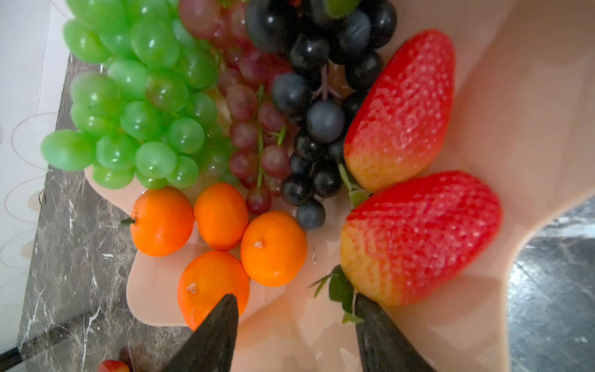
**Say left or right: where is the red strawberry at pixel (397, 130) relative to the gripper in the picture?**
Right.

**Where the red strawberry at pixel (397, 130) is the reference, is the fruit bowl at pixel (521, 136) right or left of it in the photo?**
Right.

